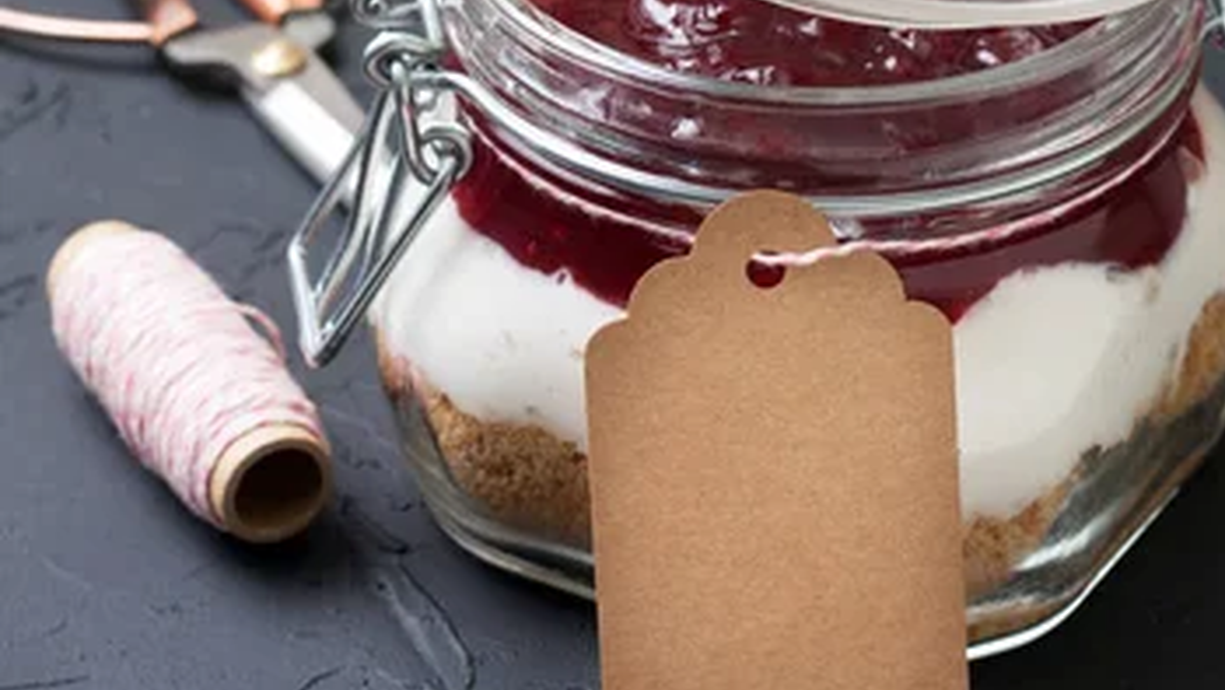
Operator: What's the minimum gripper opening that fits around the pink and white string at column 173, row 359?
(1) 19 mm (2) 31 mm
Robot: (1)
Operator: Let me know the depth of the pink and white string at column 173, row 359.
(1) 514 mm (2) 291 mm (3) 908 mm
Robot: (1)
